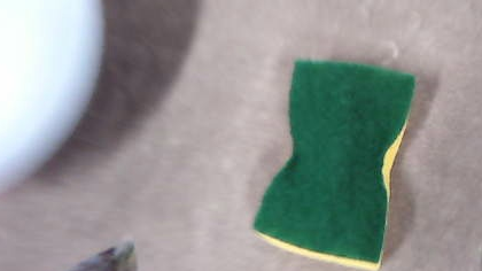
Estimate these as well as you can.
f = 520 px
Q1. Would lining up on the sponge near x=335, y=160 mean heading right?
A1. yes

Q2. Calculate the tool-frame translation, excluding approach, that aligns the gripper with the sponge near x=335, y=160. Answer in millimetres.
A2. right by 13 mm and down by 24 mm

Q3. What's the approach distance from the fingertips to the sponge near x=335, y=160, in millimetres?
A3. 126 mm

